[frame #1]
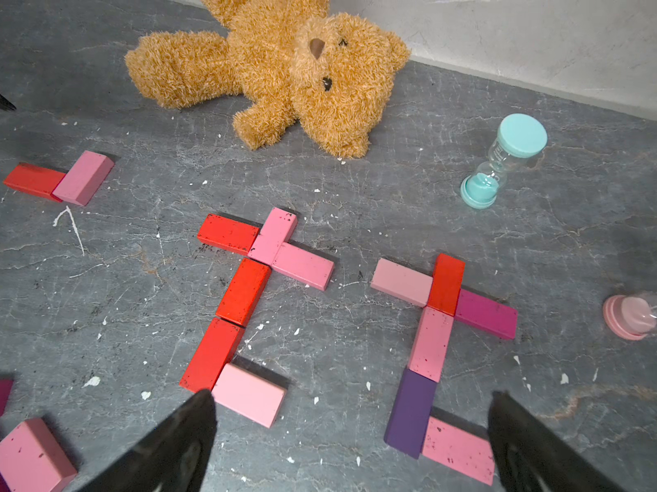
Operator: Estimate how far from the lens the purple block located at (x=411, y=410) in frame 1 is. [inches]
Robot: 9.6
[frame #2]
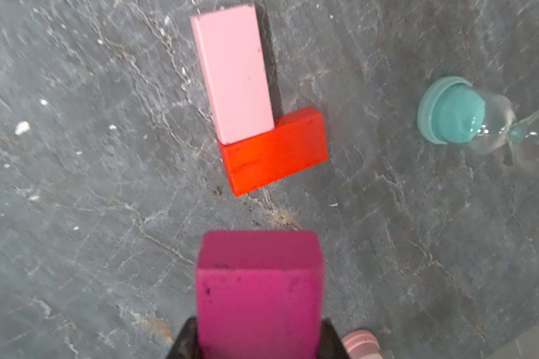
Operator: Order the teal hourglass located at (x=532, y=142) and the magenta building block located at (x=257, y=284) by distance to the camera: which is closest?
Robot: magenta building block
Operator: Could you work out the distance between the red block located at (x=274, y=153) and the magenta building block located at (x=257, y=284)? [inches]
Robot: 4.5
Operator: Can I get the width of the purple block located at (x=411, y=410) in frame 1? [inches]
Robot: 1.3
